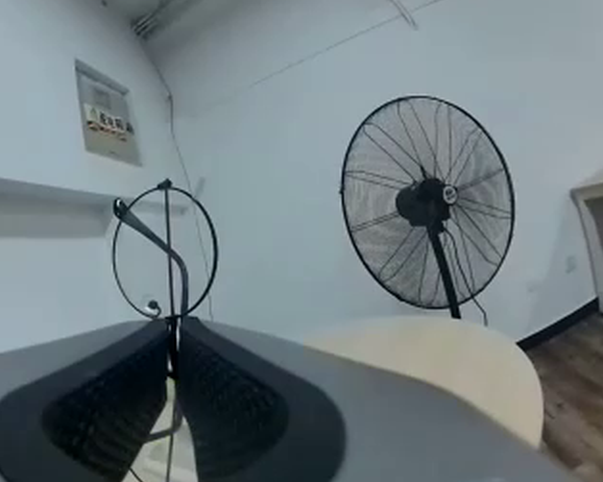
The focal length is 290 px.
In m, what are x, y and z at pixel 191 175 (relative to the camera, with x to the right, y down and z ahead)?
(-0.770, -0.460, 1.941)

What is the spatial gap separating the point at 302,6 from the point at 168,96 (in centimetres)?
126.5

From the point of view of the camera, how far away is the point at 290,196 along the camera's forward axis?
1.890 metres

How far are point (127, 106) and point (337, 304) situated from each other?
1798 millimetres

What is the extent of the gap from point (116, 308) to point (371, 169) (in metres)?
1.269

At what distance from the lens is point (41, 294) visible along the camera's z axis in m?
0.762

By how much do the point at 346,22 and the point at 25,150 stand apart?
6.932 feet

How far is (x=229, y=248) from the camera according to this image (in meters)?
1.941

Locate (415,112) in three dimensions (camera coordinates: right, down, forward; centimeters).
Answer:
(48.3, -48.2, 114.7)

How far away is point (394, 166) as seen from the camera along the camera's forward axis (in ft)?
4.024

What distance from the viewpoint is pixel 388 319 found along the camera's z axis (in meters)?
1.053

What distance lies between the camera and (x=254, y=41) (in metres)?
1.837

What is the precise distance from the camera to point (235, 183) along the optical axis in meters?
1.917

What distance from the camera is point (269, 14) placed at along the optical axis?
1.807 metres

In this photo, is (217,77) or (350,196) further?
(217,77)

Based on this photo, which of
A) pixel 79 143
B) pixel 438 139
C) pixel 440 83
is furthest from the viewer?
pixel 440 83

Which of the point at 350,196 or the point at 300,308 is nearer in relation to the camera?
the point at 350,196
